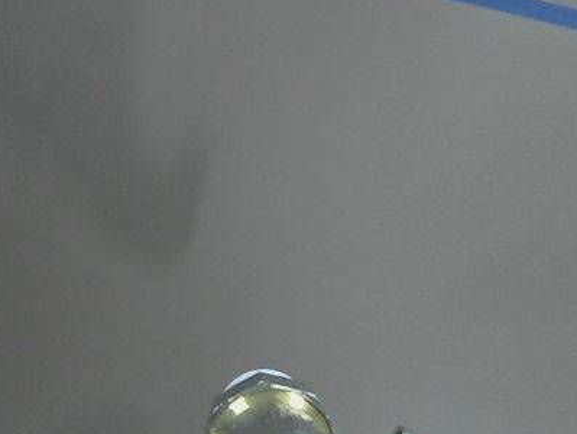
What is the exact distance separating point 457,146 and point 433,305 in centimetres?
8.3

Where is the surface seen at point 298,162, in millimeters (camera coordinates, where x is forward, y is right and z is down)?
(341, 5, -28)

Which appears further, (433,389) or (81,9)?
(433,389)

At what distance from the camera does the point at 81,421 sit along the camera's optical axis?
1.122ft

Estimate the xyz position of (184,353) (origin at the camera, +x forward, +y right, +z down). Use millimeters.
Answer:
(344, -53, 70)

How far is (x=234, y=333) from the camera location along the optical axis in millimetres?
345

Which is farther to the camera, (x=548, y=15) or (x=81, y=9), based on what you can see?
(x=548, y=15)

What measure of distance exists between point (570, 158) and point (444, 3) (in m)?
0.102

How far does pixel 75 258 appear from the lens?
33.5 cm

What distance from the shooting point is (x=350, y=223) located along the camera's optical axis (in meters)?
0.346

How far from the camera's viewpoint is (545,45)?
1.140 feet

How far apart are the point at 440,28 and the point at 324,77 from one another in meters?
0.063

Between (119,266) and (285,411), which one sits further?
(119,266)

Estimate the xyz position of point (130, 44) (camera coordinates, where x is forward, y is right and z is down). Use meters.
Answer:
(0.329, -0.079, -0.086)

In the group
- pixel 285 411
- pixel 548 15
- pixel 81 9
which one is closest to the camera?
pixel 285 411

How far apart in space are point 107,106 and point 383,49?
0.466 ft

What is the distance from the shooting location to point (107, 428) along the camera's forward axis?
343mm

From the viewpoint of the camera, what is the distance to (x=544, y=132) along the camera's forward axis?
35.1 cm

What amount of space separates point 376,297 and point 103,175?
153 millimetres

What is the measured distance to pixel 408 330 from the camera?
35.3 centimetres

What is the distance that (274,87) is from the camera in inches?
13.27

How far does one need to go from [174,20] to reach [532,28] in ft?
0.595

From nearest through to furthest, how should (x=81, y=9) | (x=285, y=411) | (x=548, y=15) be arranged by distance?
(x=285, y=411) → (x=81, y=9) → (x=548, y=15)
